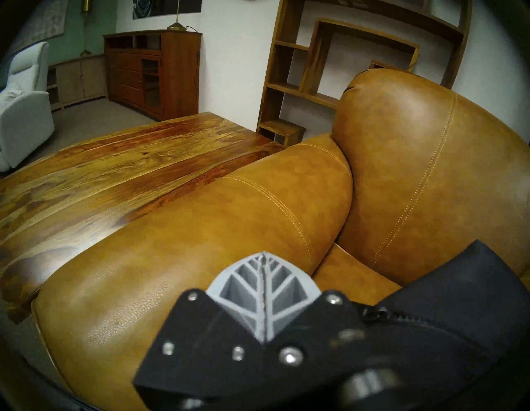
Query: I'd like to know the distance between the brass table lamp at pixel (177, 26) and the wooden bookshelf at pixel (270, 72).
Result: 116.6cm.
